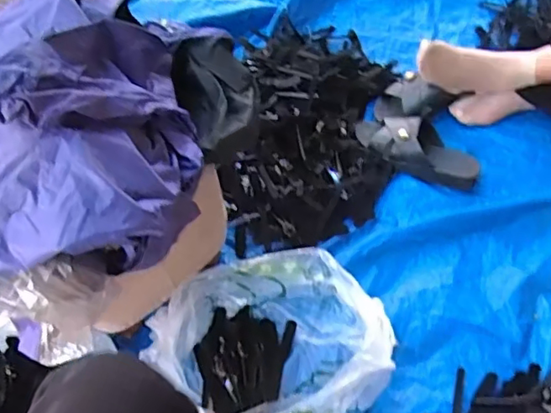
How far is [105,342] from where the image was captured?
2.640 feet

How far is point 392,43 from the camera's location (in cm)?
125.2

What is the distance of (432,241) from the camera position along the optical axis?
931 mm

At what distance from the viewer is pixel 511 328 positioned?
83.5 centimetres

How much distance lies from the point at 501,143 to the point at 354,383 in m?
0.581

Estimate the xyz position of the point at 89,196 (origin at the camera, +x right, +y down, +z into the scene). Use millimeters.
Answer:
(-180, -9, 554)

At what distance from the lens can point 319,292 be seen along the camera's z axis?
82.7cm

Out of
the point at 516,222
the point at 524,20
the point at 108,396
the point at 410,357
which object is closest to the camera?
the point at 108,396

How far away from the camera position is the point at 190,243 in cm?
80.0

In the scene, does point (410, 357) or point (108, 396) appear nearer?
point (108, 396)

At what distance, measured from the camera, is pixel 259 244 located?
0.961 meters

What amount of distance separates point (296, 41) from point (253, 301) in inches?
24.72

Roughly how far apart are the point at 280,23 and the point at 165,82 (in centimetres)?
58.3

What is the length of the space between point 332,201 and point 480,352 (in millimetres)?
331

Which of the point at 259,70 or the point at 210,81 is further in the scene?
the point at 259,70

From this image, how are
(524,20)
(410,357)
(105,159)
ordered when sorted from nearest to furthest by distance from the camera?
1. (105,159)
2. (410,357)
3. (524,20)

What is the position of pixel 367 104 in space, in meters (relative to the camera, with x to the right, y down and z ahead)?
(0.182, -0.202, 1.133)

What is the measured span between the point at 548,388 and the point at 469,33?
795 millimetres

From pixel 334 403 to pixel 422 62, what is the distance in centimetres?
61.8

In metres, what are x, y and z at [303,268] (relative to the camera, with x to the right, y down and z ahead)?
(0.040, 0.088, 0.820)

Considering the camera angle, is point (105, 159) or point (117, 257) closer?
point (105, 159)

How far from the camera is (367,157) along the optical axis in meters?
1.023

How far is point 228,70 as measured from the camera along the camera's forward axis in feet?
2.502
